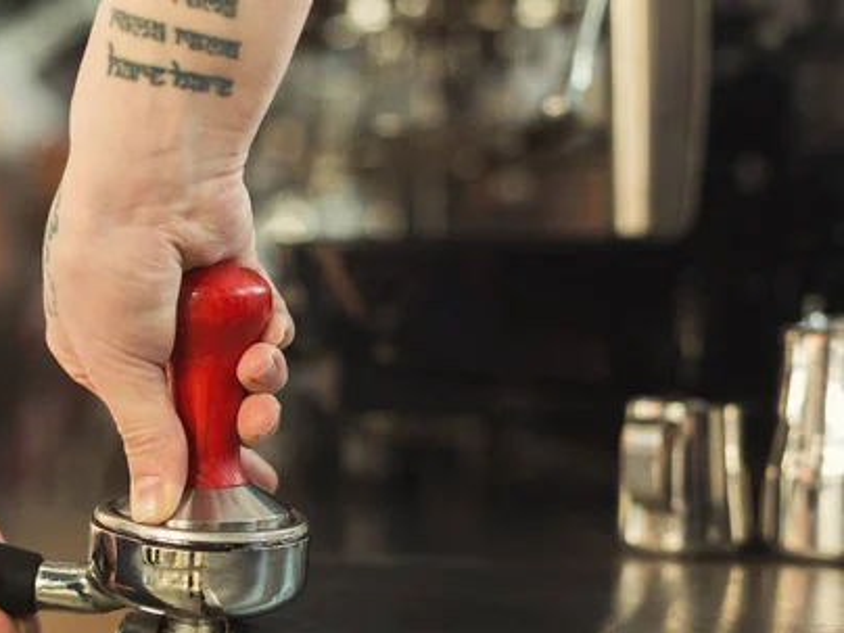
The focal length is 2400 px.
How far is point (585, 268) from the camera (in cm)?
122.3
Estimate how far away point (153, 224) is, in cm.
70.0
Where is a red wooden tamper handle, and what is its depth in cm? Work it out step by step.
Location: (214, 364)
Edges: (205, 487), (226, 262)
Size in the image = √((226 - 205)² + (487 - 262)²) = 226 px
Actual size ≈ 6.9 cm
Depth = focal length · actual size / size in the image = 2400 · 6.9 / 226 = 73.3 cm
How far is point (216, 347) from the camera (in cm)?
73.0
